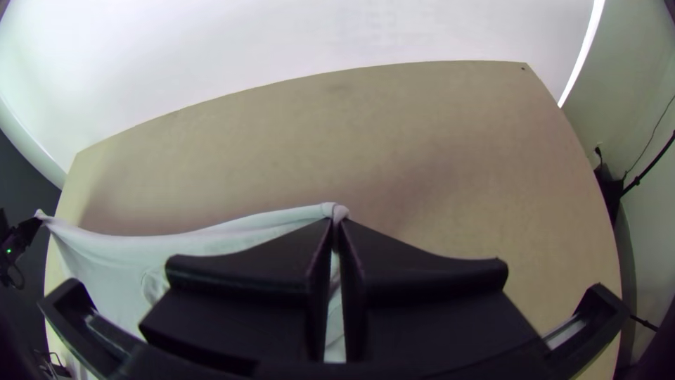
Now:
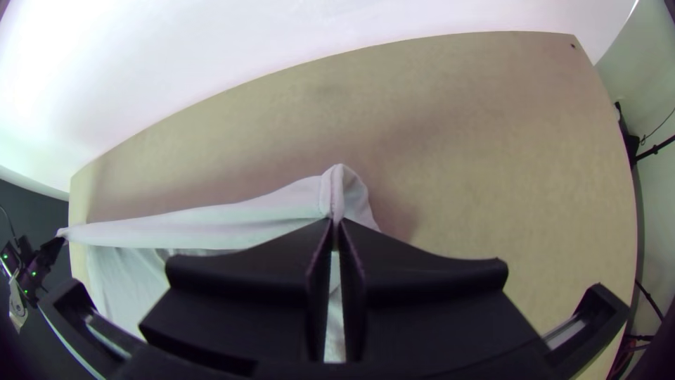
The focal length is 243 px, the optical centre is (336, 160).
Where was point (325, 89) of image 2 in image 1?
[337, 88]
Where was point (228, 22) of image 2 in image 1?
[278, 35]
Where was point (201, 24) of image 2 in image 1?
[259, 32]
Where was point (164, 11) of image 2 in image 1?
[236, 14]
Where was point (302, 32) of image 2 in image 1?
[325, 54]
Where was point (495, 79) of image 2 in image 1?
[454, 86]
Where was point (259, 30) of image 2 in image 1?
[297, 46]
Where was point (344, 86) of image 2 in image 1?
[350, 87]
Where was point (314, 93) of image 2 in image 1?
[329, 90]
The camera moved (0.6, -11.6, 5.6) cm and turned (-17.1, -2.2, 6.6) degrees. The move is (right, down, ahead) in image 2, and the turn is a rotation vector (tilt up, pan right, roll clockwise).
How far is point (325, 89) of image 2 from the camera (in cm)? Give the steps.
Same point in image 1: (337, 88)
Lens distortion: small
Corrected for the turn = (337, 88) rotated by (17.1, 2.2, -6.6) degrees = (333, -1)
Shift in y = -1 - 89 = -90 px
Pixels from centre = -1 - 160 = -161 px
Depth = (focal length · move down - pixels from centre · move ahead) / shift = (243 · (-11.6) - (-161) · 5.6) / (-90) = (-2818.8 - (-901.6)) / (-90) = -1917.2 / (-90) = 21.3 cm
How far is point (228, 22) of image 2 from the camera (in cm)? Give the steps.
Same point in image 1: (278, 35)
Lens distortion: too large to triangulate
Depth by eye ≈ 18.5 cm
